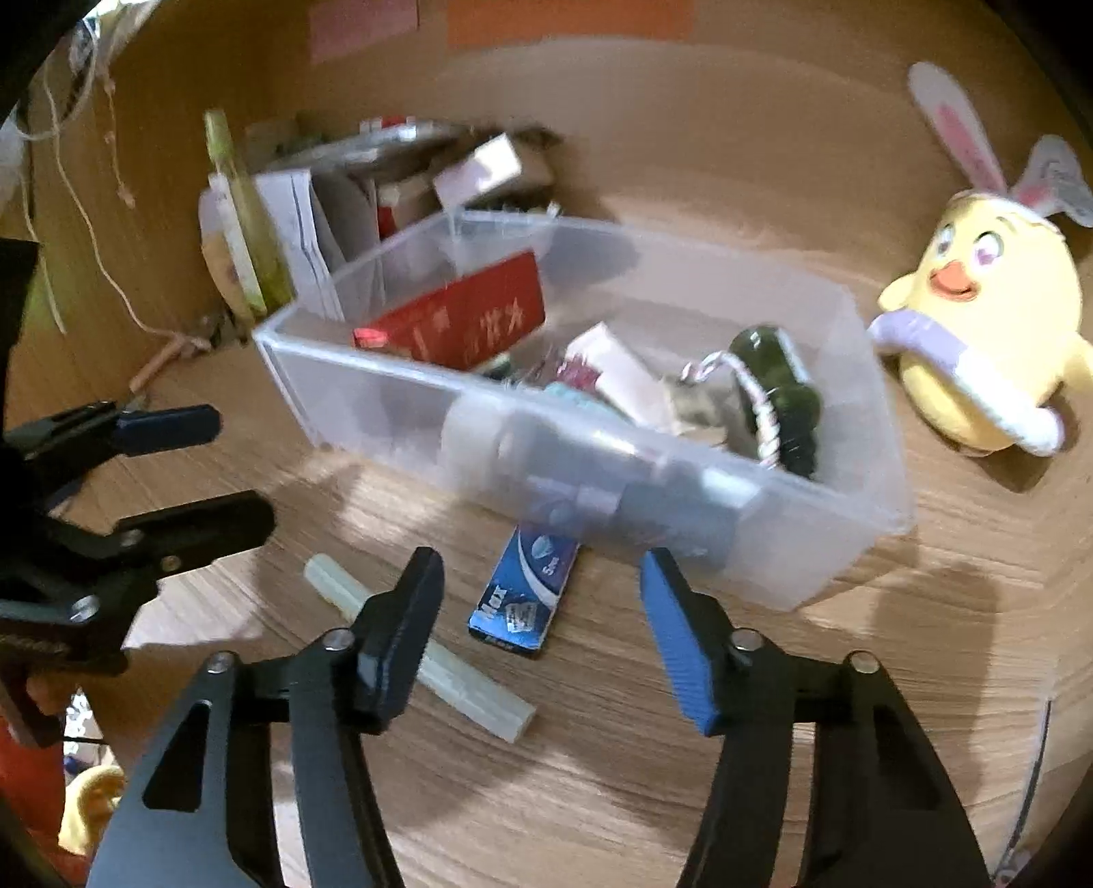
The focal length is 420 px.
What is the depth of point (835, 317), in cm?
17.9
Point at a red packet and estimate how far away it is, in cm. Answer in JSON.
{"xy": [472, 322], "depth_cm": 22.1}
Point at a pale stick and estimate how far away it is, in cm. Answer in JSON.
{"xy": [479, 690], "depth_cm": 12.0}
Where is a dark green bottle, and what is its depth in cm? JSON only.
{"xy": [772, 369], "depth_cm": 17.6}
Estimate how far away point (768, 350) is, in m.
0.182
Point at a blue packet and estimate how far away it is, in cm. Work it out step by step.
Location: (527, 591)
Edges: (491, 576), (558, 602)
Size in pixels = √((558 - 491)² + (602 - 576)²) = 72 px
Actual size ≈ 2.7 cm
Distance from the camera = focal length · actual size / size in pixels = 420 · 2.7 / 72 = 15.8 cm
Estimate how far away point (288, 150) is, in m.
0.311
